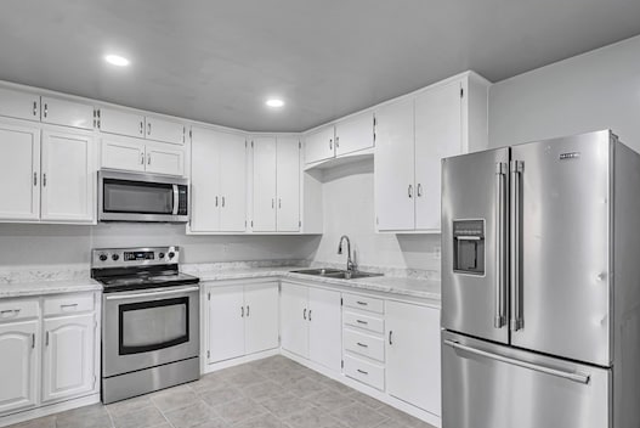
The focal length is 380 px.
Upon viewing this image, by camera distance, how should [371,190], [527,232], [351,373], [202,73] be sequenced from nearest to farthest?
1. [527,232]
2. [202,73]
3. [351,373]
4. [371,190]

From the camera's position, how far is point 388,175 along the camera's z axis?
3360 millimetres

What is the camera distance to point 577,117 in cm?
262

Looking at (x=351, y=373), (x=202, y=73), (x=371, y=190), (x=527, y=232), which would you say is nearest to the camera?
(x=527, y=232)

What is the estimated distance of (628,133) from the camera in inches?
95.3

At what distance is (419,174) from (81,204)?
283 centimetres

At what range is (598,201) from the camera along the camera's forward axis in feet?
5.92

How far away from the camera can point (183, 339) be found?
3.36m

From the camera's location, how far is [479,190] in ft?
7.27

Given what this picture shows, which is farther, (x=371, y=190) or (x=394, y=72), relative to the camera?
(x=371, y=190)

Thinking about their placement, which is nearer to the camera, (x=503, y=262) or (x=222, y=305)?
(x=503, y=262)

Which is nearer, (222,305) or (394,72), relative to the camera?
(394,72)

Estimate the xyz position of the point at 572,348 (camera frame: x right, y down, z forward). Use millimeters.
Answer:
(1203, 644, 1847)

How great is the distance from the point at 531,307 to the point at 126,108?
3.49m

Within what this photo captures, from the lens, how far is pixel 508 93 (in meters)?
2.95

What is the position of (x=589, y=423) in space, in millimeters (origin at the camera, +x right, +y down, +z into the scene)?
(1247, 974, 1782)

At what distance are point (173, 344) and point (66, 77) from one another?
7.60ft

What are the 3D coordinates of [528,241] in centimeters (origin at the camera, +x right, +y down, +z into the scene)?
(107, 14, 200)

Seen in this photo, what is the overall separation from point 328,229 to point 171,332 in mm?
2099

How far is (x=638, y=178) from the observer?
2.17 metres

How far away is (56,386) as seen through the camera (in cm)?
272

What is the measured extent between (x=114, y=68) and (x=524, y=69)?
2900mm

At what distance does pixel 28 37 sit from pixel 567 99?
11.3 ft
